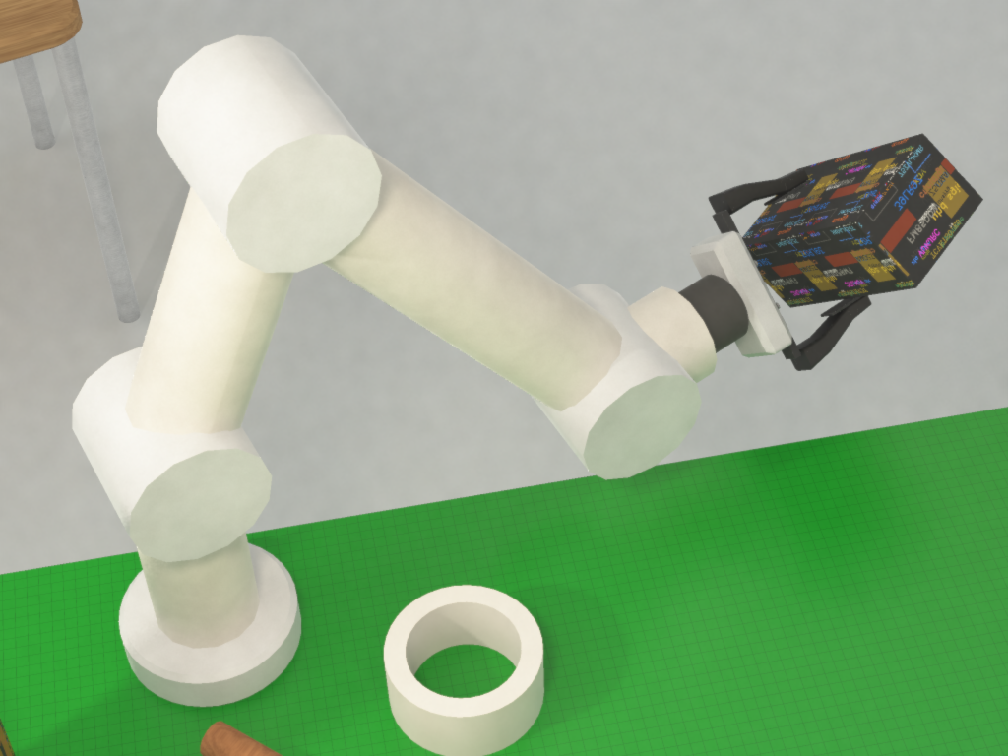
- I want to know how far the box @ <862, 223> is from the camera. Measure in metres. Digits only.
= 1.28
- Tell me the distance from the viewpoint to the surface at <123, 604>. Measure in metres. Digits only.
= 1.30
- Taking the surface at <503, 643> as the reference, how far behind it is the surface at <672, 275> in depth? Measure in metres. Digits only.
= 1.14
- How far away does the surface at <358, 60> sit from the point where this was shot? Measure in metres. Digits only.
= 2.75
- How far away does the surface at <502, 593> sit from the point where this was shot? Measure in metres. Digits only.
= 1.28
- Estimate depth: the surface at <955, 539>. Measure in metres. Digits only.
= 1.36
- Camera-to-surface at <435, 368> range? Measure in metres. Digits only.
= 2.33
